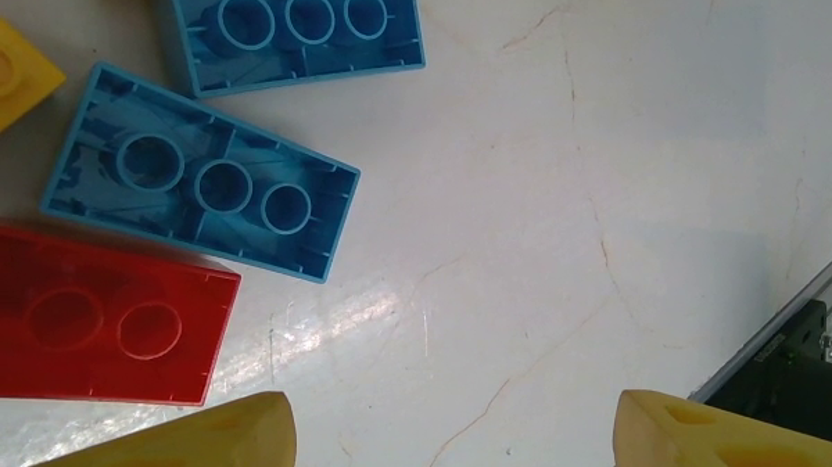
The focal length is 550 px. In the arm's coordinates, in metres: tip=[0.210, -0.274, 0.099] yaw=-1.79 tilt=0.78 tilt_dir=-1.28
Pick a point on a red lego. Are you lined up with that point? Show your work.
Red lego: pixel (111, 315)
Spot straight below the gripper: (265, 318)
Error right in the picture: about -0.041 m
Error up in the picture: about 0.013 m
Picture right, in the arm's axes = (cos(yaw), sin(yaw)) = (cos(-1.79), sin(-1.79)) = (-0.217, -0.976)
Picture up, in the arm's axes = (-sin(yaw), cos(yaw)) = (0.976, -0.217)
Move = error right * picture right + error up * picture up = -0.041 * (-0.217, -0.976) + 0.013 * (0.976, -0.217) = (0.022, 0.037) m
New position = tip + move = (0.210, -0.274) + (0.022, 0.037) = (0.232, -0.237) m
Length of the move = sqrt(0.022^2 + 0.037^2) = 0.043 m
Lined up (within 0.02 m)? 0.043 >= 0.02, so no
